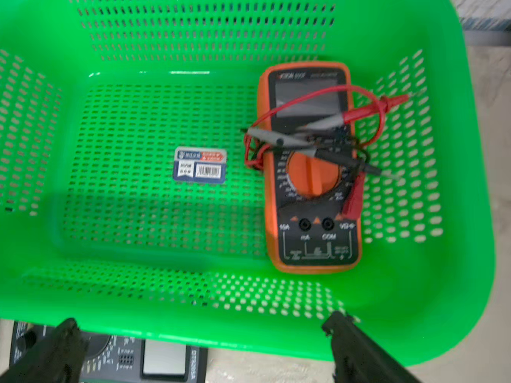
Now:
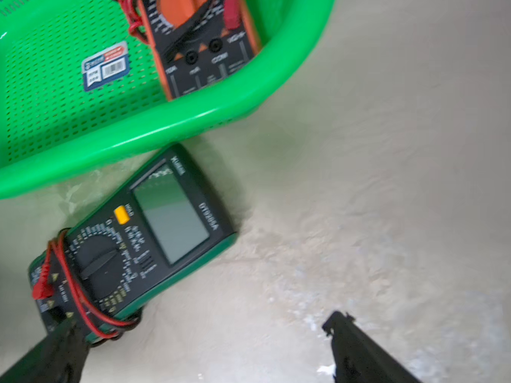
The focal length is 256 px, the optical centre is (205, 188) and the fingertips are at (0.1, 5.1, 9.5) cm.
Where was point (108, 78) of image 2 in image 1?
[200, 177]
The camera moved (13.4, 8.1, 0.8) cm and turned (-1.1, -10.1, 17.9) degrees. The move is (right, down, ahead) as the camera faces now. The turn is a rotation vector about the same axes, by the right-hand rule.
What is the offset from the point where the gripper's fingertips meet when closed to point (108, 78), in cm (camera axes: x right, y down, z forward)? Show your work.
Same point in image 1: (200, 177)
Lens distortion: small
With the camera's turn undone = (200, 177) rotated by (1.1, 10.1, -17.9) degrees = (241, 167)
Disparity in x = 241 - 108 = 133 px
Pixels from centre = 241 - 205 = 36 px
Depth = (focal length × move right - pixels from centre × move ahead) / disparity = (256 × 13.4 - 36 × 0.8) / 133 = (3430.4 - 28.8) / 133 = 3401.6 / 133 = 25.6 cm
Right of the camera ≈ -9.7 cm
Down from the camera ≈ -10.3 cm
Offset = (right, down, depth) - fingertips = (-9.7, -10.3, 25.6) - (0.1, 5.1, 9.5) = (-9.8, -15.4, 16.1) cm
Between the fingers? no
